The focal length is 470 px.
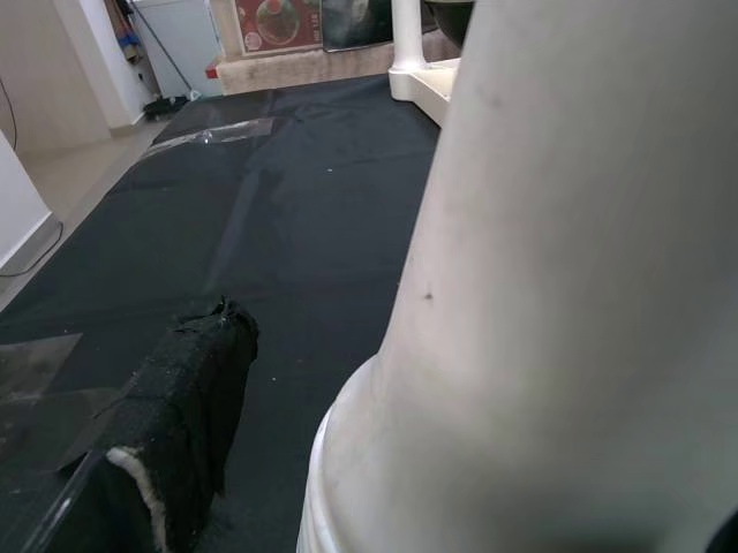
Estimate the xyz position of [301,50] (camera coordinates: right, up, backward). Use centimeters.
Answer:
(-15.1, 49.8, -102.1)

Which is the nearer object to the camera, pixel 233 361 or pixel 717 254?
pixel 717 254

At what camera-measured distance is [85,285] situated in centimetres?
40.3

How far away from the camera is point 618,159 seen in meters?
0.061

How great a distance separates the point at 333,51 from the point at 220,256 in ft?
2.483

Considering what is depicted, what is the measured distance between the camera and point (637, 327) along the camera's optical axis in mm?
47

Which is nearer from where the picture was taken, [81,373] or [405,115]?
[81,373]

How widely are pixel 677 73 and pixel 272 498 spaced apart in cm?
21.8

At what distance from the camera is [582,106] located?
0.062 meters

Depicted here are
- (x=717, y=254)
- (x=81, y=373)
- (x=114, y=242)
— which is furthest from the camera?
(x=114, y=242)

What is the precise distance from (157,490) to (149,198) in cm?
54.2

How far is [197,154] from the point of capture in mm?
643

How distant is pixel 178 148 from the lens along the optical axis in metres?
0.678

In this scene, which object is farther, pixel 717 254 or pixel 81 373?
pixel 81 373

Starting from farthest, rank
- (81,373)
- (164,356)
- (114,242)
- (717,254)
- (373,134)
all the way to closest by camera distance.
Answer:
(373,134)
(114,242)
(81,373)
(164,356)
(717,254)

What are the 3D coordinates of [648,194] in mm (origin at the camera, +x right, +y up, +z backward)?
(37, 11, -61)

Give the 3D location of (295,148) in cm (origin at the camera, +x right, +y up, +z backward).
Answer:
(-9.9, 17.1, -62.0)

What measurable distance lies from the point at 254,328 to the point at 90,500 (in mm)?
46

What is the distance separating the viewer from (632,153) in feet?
0.199

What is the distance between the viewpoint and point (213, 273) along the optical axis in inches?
15.24

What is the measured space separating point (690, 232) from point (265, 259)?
0.368 meters

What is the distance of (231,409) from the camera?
0.272 ft

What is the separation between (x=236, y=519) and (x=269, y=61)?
98.0 centimetres
